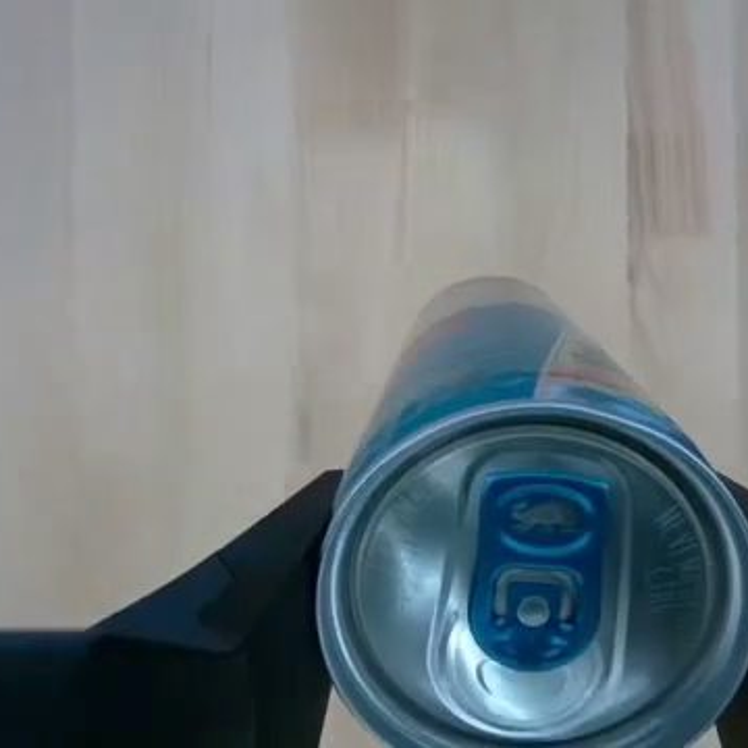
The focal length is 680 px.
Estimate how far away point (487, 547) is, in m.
0.07
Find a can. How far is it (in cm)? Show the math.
Pixel: (539, 584)
Edges: (335, 512), (738, 512)
Apparent size = 738 - 335 = 403 px
Real size ~ 4.3 cm
Distance = focal length * real size / apparent size = 680 * 4.3 / 403 = 7.3 cm
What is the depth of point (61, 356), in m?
0.28
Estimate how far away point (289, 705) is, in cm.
6.6
